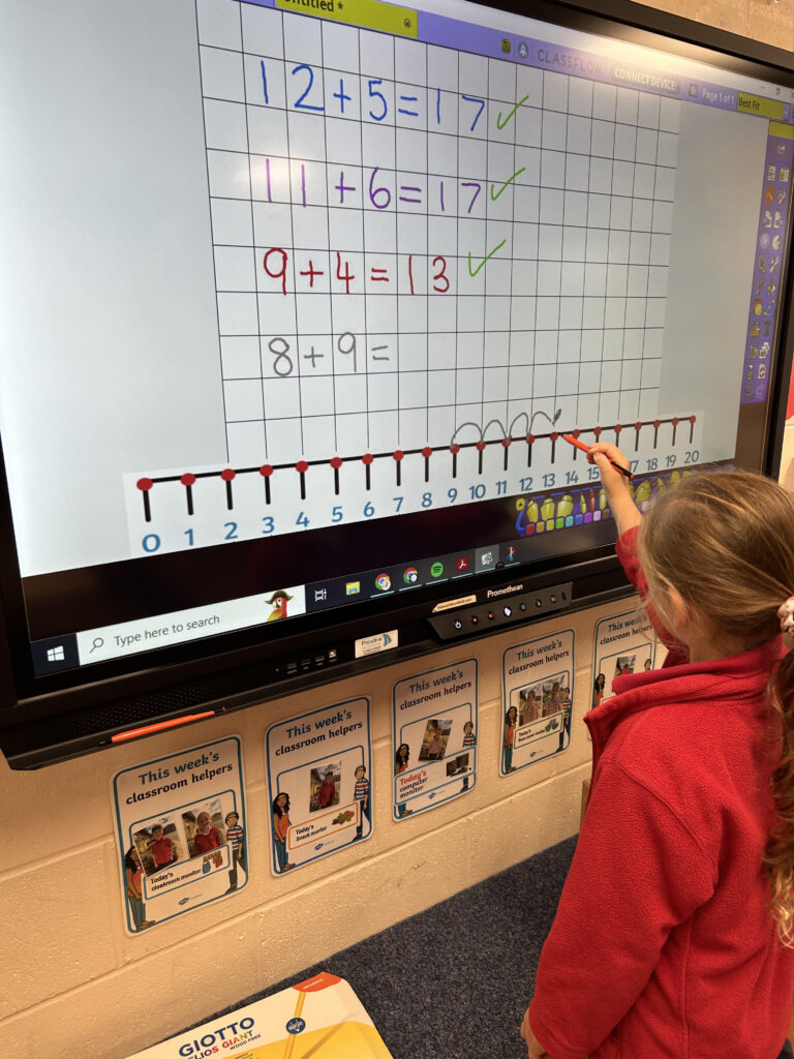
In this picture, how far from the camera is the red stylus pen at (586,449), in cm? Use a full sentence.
The red stylus pen at (586,449) has a depth from the camera of 180.3 cm.
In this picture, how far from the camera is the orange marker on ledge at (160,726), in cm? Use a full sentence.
The orange marker on ledge at (160,726) has a depth from the camera of 143.9 cm.
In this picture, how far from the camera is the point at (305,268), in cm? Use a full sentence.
The point at (305,268) has a depth from the camera of 146.4 cm.
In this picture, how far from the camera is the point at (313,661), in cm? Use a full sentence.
The point at (313,661) has a depth from the camera of 157.8 cm.
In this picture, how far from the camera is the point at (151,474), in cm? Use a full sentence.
The point at (151,474) has a depth from the camera of 138.6 cm.
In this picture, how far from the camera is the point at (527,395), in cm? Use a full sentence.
The point at (527,395) has a depth from the camera of 175.8 cm.
